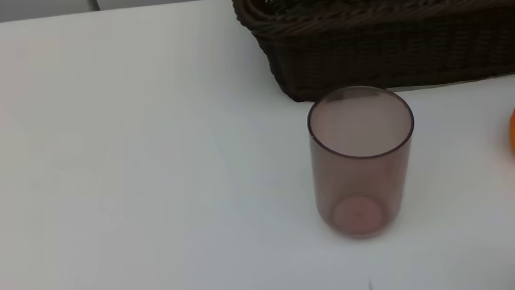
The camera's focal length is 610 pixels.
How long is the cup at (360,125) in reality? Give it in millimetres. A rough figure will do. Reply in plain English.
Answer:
Maybe 109 mm.
